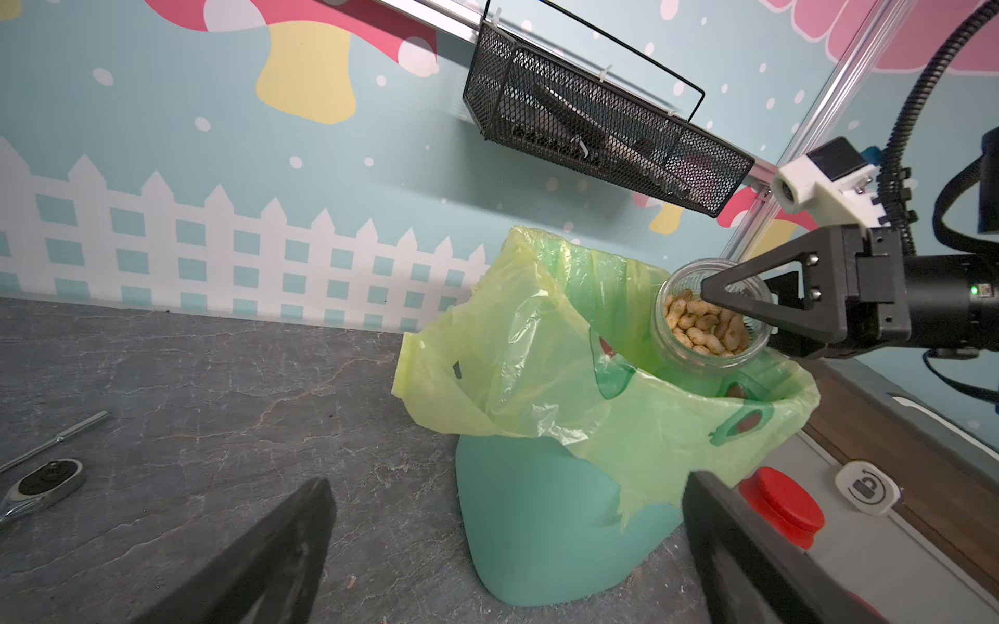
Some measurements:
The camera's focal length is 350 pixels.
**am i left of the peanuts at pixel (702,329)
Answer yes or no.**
yes

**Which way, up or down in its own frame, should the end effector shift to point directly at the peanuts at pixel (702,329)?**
down

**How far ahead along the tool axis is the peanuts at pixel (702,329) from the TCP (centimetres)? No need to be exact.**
17 cm

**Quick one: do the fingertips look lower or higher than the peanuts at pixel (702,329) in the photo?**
lower

